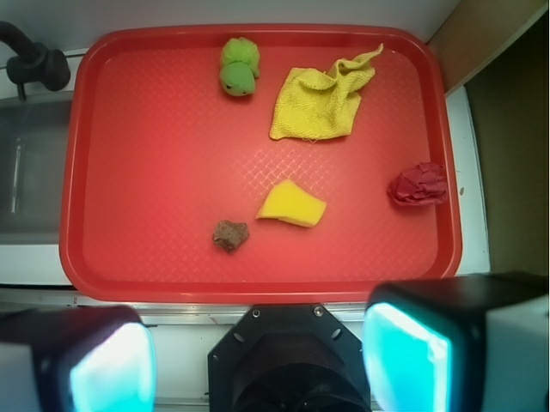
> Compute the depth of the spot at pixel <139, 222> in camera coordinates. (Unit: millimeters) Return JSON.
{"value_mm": 295}
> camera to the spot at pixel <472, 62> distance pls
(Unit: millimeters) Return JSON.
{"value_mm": 269}
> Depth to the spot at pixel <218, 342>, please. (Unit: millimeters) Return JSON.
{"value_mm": 287}
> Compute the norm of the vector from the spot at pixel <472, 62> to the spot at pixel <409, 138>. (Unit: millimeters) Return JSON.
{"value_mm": 98}
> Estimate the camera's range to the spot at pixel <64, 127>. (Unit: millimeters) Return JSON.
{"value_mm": 306}
